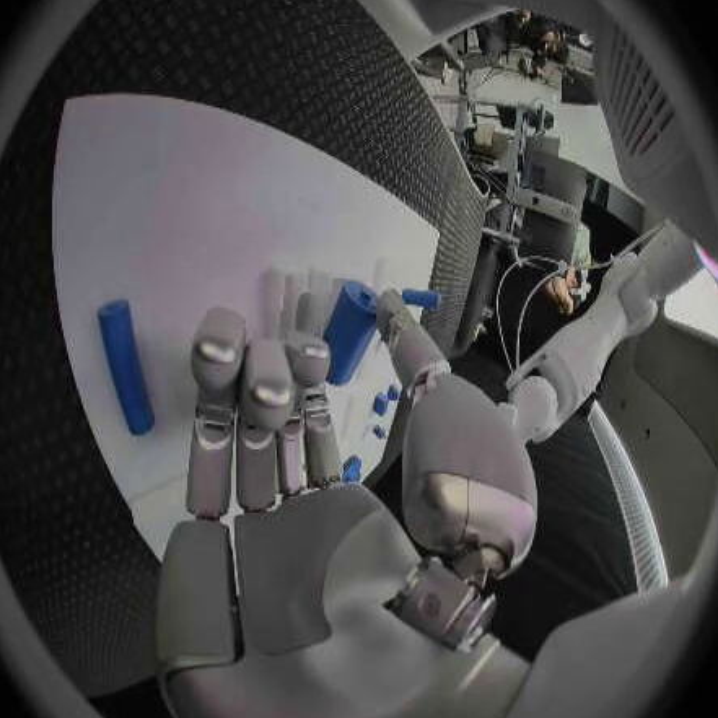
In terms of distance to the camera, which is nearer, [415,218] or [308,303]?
[308,303]

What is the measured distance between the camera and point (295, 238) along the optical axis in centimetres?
12.7

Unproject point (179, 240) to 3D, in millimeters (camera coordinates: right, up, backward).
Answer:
(-82, 45, -74)

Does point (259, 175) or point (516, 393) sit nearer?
point (259, 175)

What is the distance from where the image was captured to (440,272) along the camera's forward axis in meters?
0.38

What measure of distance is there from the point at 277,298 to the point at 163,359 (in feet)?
0.24

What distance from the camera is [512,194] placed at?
87.1cm

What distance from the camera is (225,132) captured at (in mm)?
71

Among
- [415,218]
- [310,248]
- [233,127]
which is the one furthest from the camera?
[415,218]

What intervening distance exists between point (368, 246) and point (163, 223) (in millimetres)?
157

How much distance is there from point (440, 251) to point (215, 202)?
1.126 feet

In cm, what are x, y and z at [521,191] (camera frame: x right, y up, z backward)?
(86.7, 69.7, -84.6)

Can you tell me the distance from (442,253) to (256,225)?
1.098 ft

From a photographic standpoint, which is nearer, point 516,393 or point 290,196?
point 290,196

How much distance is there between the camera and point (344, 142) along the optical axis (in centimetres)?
13.0

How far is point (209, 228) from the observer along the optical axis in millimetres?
84

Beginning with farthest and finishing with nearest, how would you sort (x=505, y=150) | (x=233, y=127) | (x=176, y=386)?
(x=505, y=150) > (x=176, y=386) > (x=233, y=127)

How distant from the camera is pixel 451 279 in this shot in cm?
45.1

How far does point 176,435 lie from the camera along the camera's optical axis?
0.10 metres

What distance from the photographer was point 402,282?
0.26 meters

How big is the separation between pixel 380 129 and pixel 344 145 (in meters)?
0.05

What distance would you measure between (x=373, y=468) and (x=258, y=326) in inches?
15.29

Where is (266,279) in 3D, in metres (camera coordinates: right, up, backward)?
(-0.055, 0.039, -0.121)
